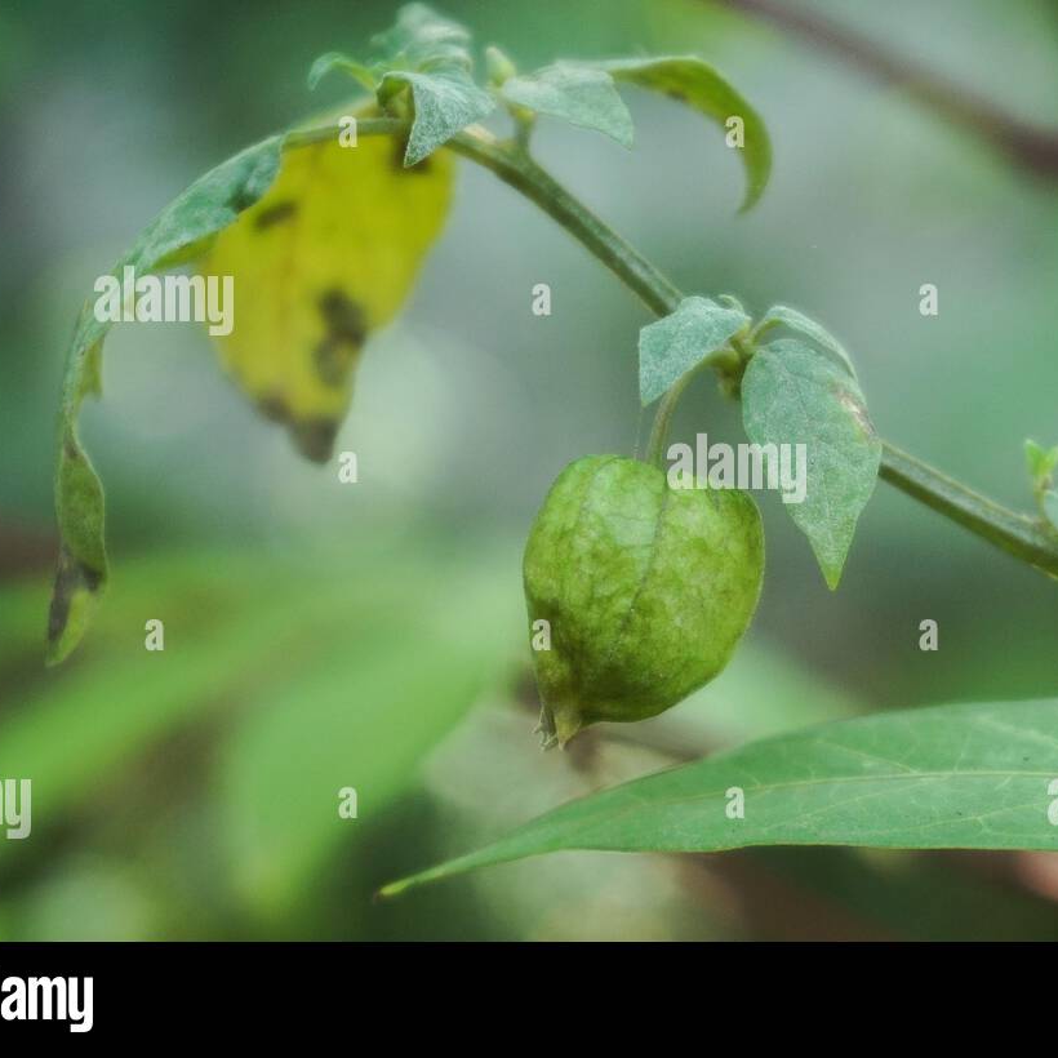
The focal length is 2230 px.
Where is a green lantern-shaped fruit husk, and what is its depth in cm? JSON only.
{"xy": [636, 591], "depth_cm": 18.2}
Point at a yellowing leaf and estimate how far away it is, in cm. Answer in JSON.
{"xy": [324, 274], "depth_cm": 23.2}
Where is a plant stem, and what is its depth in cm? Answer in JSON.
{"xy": [898, 463], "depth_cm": 18.9}
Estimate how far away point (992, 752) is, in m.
0.190
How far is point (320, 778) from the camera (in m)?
0.258
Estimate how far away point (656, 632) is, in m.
0.182
